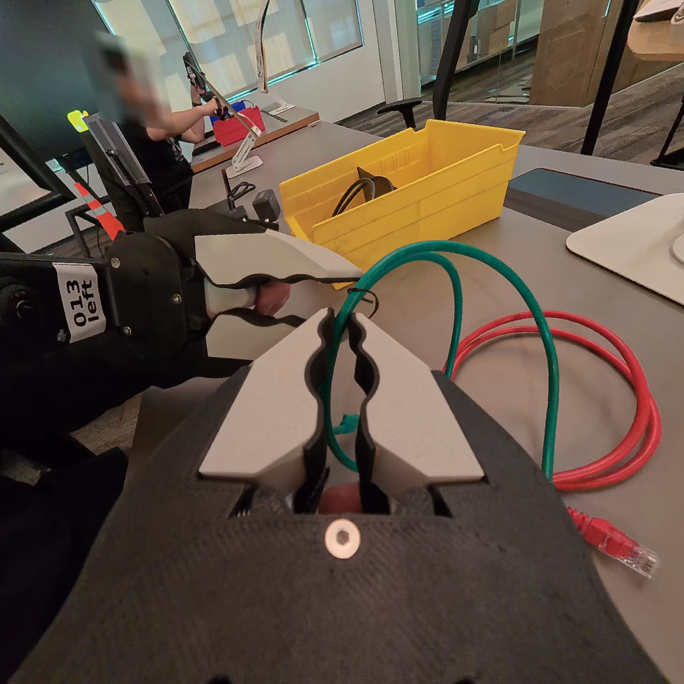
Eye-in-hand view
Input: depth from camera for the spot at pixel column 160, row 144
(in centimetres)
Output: 168.7 cm.
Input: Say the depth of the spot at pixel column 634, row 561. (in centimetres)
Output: 15.2 cm.
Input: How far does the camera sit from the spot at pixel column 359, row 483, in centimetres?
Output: 22.3 cm.
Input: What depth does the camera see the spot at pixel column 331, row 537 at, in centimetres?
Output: 5.1 cm.
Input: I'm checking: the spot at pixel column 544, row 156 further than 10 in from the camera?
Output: Yes.
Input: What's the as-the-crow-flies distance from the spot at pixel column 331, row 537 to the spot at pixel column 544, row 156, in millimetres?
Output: 686 mm.
